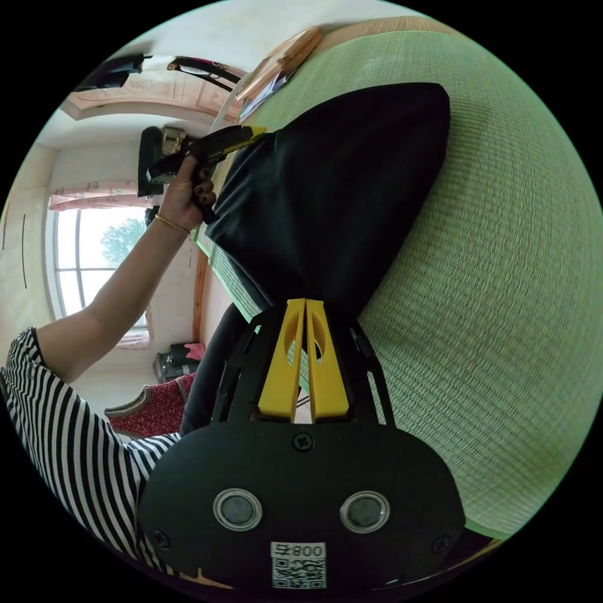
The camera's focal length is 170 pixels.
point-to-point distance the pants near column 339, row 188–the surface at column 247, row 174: 268 mm
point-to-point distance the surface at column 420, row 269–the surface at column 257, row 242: 262 mm
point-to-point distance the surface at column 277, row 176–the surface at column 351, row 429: 347 mm
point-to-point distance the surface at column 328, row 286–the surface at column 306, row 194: 140 mm
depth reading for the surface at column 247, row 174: 323 mm
